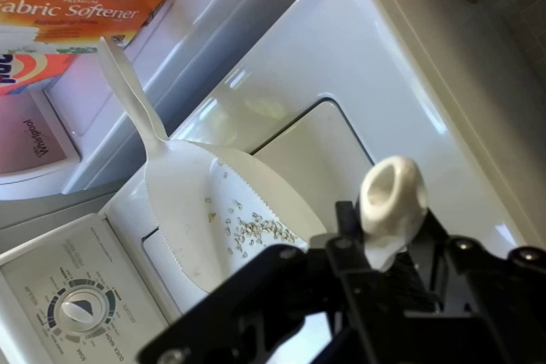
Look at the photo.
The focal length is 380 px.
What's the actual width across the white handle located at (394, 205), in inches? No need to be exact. about 1in
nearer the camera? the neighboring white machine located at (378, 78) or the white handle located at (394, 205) the white handle
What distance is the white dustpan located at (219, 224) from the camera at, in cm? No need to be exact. about 50cm
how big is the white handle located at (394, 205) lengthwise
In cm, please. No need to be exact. about 4cm
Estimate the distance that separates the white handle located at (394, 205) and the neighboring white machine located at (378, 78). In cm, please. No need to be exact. about 22cm
